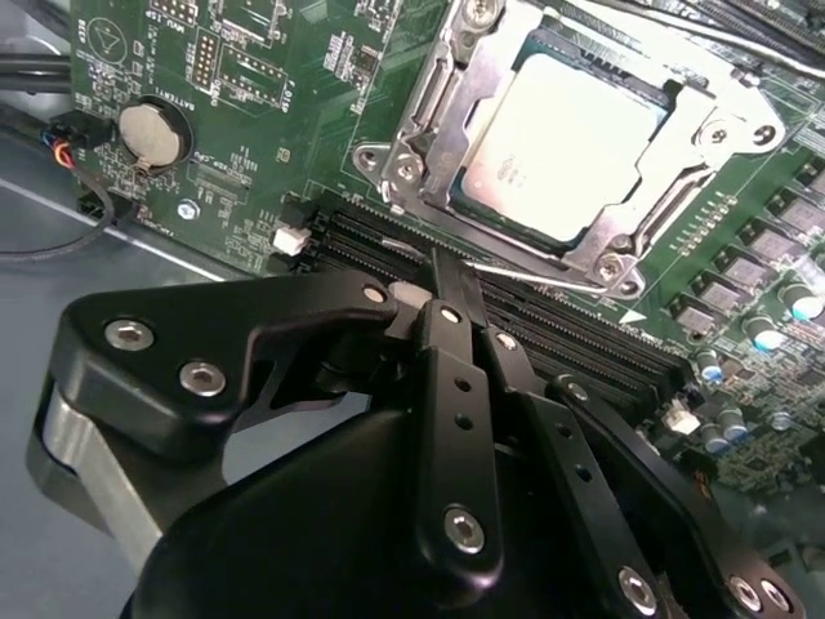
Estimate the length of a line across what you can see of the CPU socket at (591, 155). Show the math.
Real size ≈ 8.4 cm
Edges: (429, 53), (681, 212)
Size in the image = √((681 - 429)² + (212 - 53)²) = 298 px
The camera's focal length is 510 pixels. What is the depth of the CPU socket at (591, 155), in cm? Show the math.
Depth = focal length × real size / size in the image = 510 × 8.4 / 298 = 14.4 cm
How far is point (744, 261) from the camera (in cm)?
15.0
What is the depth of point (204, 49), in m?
0.148
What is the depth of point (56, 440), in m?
0.073
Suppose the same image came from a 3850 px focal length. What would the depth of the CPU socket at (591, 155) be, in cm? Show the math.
Depth = focal length × real size / size in the image = 3850 × 8.4 / 298 = 108.5 cm
